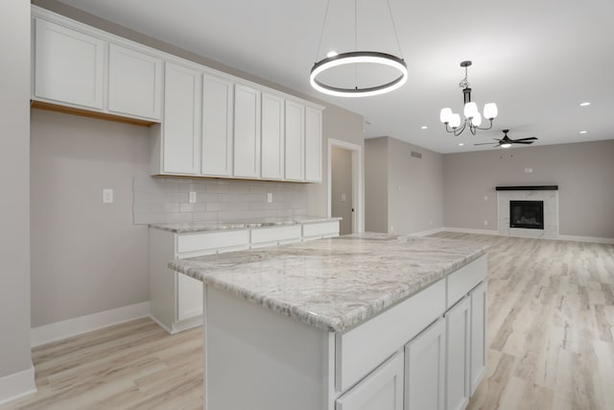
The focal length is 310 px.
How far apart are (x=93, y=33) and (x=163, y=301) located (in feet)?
7.52

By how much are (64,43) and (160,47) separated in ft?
3.21

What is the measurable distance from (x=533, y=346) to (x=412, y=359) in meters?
2.08

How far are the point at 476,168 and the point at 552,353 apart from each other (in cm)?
855

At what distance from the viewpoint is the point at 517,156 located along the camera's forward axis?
9.16 metres

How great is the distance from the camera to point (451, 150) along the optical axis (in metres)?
9.67

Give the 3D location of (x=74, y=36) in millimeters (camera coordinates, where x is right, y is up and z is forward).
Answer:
(-1758, 1276, 2354)

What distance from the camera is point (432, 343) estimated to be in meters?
1.29

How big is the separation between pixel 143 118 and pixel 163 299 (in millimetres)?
1628

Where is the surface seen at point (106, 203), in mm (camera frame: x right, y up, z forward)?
(-1811, 17, 2820)

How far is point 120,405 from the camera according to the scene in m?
1.78

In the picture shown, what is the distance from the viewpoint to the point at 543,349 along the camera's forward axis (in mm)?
2457

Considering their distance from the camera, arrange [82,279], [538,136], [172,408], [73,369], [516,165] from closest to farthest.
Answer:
1. [172,408]
2. [73,369]
3. [82,279]
4. [538,136]
5. [516,165]

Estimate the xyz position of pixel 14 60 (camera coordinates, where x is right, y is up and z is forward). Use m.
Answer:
(-1.72, 0.85, 1.84)

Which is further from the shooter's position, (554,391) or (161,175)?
(161,175)

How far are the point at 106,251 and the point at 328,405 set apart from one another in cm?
277

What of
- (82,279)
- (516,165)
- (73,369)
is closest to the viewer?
(73,369)

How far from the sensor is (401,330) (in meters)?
1.08

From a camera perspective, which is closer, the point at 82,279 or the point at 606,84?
the point at 82,279

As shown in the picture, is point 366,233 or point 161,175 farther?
point 161,175

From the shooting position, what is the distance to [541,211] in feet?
28.9

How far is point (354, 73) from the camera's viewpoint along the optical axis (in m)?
3.84

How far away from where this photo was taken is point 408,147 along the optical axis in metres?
8.42
